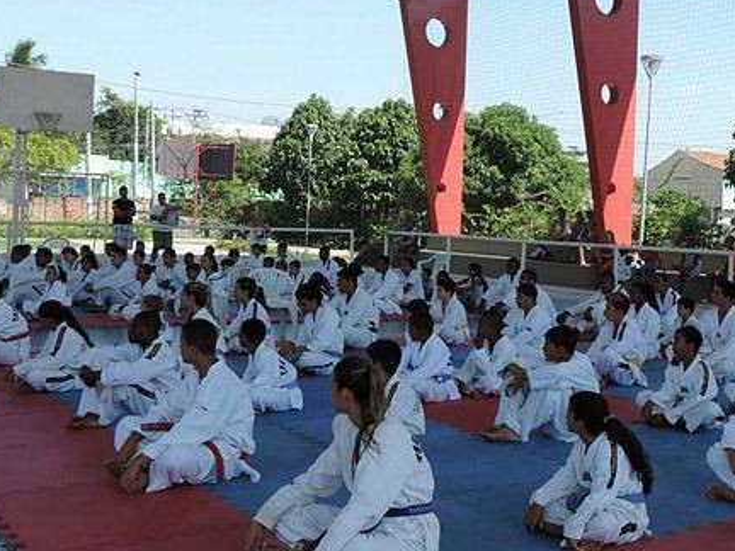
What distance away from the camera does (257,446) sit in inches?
267

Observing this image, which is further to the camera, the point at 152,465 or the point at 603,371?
the point at 603,371

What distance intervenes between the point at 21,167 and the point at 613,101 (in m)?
9.34

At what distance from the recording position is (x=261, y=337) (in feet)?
24.6

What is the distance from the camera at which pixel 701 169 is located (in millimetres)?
41056

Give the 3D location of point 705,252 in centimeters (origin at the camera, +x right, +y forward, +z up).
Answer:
(386, 1191, 26)

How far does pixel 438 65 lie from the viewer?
2007 cm

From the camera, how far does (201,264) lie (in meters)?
13.6

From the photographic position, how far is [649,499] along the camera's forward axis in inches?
225

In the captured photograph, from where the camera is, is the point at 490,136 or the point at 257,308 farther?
the point at 490,136

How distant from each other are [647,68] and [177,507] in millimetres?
19426

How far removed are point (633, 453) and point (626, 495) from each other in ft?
0.83

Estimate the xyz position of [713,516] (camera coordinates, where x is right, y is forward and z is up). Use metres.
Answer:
(1.78, 5.42, -1.24)

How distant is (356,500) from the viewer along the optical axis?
400 centimetres

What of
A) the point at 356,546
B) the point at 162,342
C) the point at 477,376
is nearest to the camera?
the point at 356,546

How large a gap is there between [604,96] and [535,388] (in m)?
10.8

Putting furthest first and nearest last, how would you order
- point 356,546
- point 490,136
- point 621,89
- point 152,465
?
point 490,136 → point 621,89 → point 152,465 → point 356,546

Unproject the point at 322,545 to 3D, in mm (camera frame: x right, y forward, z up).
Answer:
(-159, 3938, -974)

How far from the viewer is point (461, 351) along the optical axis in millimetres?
11349

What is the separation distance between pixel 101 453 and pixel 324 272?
7.72m

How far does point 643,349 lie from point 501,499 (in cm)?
456

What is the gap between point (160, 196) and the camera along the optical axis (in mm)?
18179

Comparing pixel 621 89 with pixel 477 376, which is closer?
pixel 477 376
